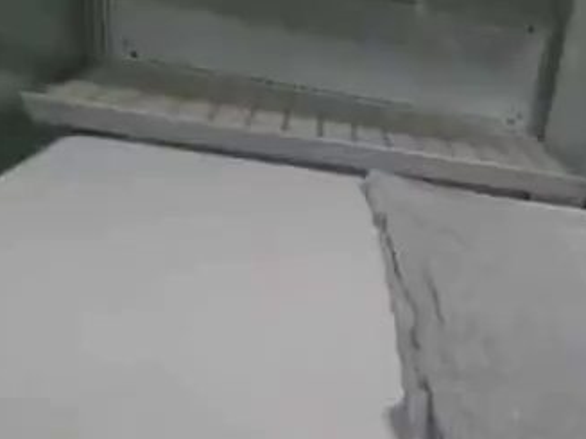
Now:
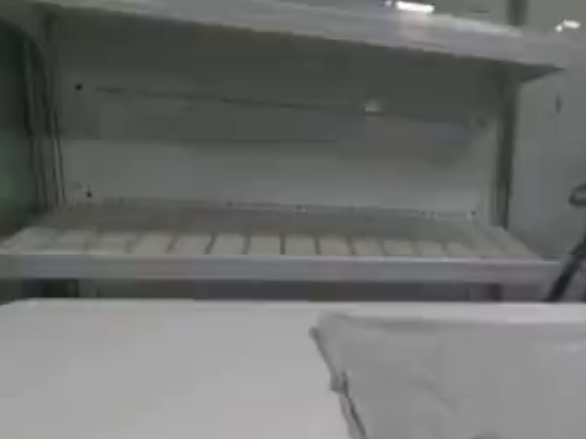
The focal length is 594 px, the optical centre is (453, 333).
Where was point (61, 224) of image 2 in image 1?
[107, 80]
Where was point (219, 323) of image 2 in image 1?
[259, 180]
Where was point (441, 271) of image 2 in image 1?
[471, 172]
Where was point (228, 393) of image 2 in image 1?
[265, 235]
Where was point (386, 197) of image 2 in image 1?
[426, 95]
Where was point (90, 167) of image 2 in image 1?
[138, 27]
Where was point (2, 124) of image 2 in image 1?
out of view
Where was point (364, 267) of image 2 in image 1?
[397, 159]
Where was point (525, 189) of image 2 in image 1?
[566, 103]
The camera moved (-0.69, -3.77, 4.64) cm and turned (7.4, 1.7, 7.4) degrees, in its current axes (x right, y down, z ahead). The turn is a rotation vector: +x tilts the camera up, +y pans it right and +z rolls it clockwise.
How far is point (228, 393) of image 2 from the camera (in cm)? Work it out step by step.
In image 1: (265, 235)
Lens distortion: small
Without the rotation = (265, 235) rotated by (-7.4, -1.7, -7.4) degrees = (241, 338)
Shift in y = 338 - 393 = -55 px
Pixels from centre = 338 - 333 = 5 px
Depth = (focal length * move down - pixels from centre * move ahead) / shift = (594 * (-3.77) - 5 * 4.64) / (-55) = (-2239.38 - 23.2) / (-55) = -2262.58 / (-55) = 41.1 cm
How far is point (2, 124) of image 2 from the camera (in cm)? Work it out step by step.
In image 1: out of view, so can't triangulate
Estimated depth: about 96.3 cm
